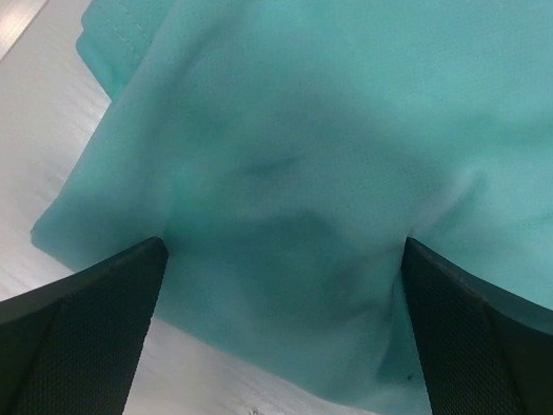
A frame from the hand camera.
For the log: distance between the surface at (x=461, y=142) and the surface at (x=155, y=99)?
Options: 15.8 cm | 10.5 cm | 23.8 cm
10.5 cm
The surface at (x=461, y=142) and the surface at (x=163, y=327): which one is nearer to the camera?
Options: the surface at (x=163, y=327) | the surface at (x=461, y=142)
the surface at (x=461, y=142)
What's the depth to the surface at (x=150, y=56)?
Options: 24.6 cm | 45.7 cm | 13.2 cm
13.2 cm
